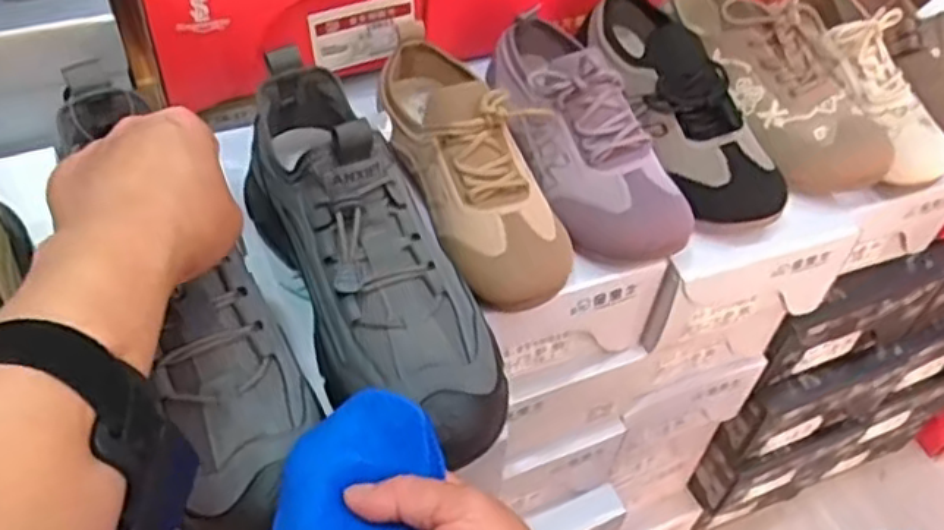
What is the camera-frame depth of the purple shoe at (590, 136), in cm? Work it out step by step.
Edge pixels: (517, 16), (650, 260)
True span across the line of sight: about 19.7 cm
Span in pixels = sqrt((650 - 517)^2 + (260 - 16)^2) = 278 px
Focal length: about 840 px
Distance = focal length * true span / span in pixels = 840 * 19.7 / 278 = 59.5 cm
